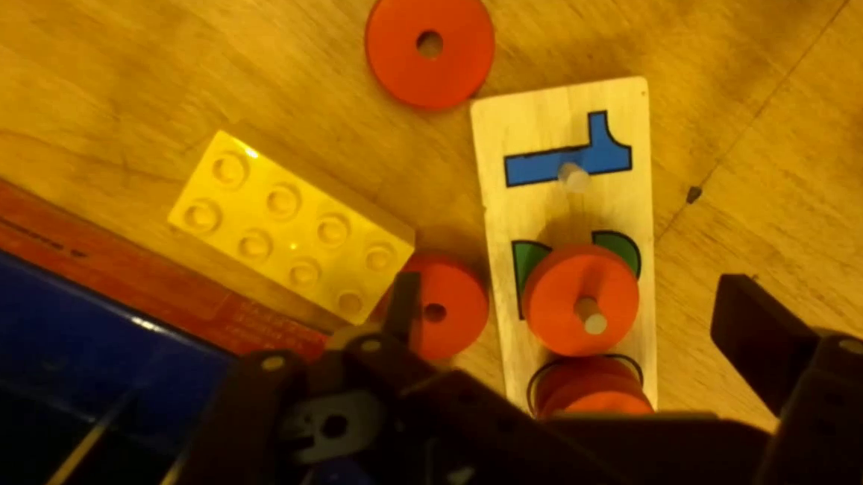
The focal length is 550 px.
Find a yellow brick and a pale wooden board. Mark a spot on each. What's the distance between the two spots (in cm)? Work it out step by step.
Yellow brick: pixel (288, 223), depth ≈ 15.3 cm
Pale wooden board: pixel (526, 122), depth ≈ 15.7 cm
Difference in the image plane ≈ 7.3 cm
Depth difference = 15.7 − 15.3 = 0.4 cm
Straight-line distance = √(difference in the image plane² + depth difference²) = √(7.3² + 0.4²) = 7.3 cm
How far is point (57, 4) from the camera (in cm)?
14.9
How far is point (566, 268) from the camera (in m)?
0.160
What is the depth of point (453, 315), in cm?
17.5
